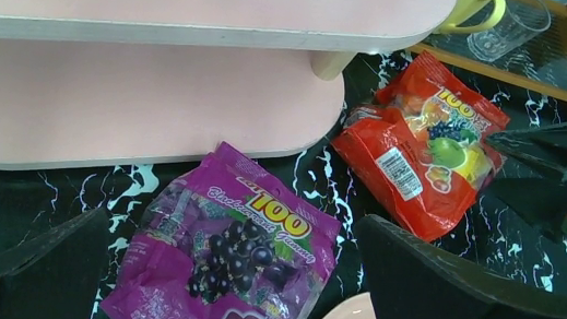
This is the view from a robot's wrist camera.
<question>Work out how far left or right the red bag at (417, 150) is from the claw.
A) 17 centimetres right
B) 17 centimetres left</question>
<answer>A</answer>
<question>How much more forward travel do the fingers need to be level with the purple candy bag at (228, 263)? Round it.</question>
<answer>6 centimetres.</answer>
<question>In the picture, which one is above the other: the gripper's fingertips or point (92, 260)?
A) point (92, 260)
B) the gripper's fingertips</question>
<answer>B</answer>
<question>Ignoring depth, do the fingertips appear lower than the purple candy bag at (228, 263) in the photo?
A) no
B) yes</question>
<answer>A</answer>
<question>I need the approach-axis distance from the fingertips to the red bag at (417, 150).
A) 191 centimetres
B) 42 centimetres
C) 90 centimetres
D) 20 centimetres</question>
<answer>D</answer>
